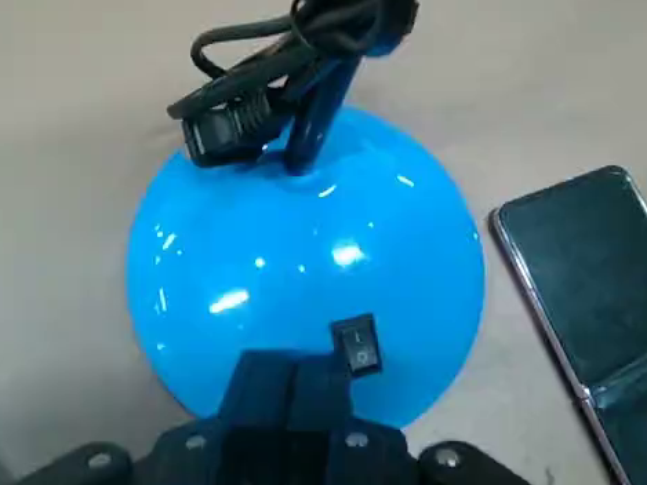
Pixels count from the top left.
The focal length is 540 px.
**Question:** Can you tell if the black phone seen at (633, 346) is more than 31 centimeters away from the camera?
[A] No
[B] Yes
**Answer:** A

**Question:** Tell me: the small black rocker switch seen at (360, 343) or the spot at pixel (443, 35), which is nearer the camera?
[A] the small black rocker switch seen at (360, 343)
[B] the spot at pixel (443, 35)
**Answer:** A

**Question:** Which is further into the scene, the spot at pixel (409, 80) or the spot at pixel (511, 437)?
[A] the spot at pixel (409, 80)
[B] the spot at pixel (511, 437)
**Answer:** A

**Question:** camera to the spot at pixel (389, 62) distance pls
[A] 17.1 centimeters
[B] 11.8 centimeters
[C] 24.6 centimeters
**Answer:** C

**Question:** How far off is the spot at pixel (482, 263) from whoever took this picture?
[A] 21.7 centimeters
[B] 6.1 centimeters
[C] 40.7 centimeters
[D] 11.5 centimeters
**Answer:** A

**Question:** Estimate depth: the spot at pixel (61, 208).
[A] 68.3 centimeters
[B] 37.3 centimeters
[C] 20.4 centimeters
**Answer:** C

